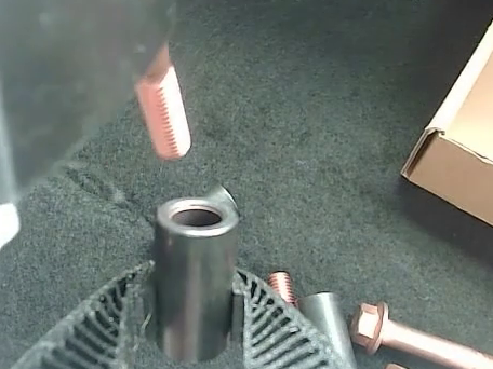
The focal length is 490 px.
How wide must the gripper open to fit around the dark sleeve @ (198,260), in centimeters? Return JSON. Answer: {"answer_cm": 1.9}
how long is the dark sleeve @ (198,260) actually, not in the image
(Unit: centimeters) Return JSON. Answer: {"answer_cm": 4.0}
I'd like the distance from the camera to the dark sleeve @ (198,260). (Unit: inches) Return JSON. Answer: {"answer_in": 4.3}
